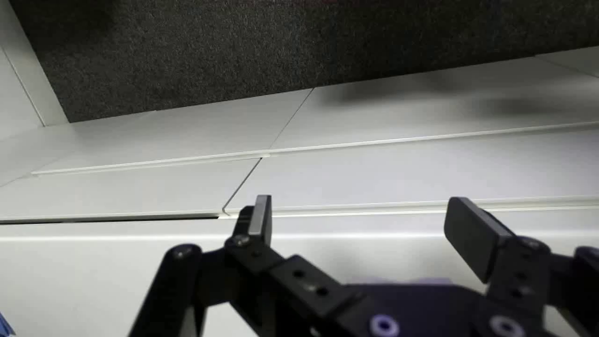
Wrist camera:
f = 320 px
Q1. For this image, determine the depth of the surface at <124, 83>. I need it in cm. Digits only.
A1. 131.3

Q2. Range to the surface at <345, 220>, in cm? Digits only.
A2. 33.0

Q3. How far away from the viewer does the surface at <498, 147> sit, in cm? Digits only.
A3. 42.6

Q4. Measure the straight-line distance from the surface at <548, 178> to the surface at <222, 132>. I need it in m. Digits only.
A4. 0.601

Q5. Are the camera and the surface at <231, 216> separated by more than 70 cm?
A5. Nope.

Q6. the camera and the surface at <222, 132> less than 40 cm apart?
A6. Nope.

